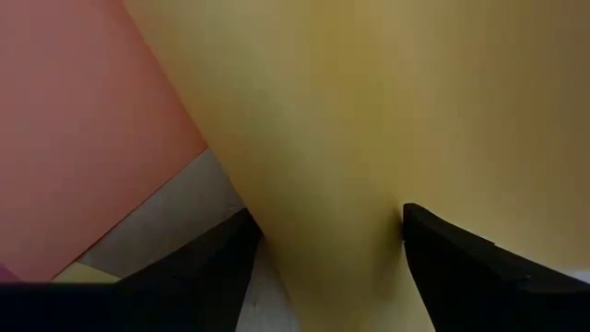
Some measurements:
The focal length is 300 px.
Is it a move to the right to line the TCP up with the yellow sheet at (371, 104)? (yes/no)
yes
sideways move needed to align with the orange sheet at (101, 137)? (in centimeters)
left 7.1 cm
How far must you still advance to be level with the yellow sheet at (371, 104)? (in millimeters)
13 mm
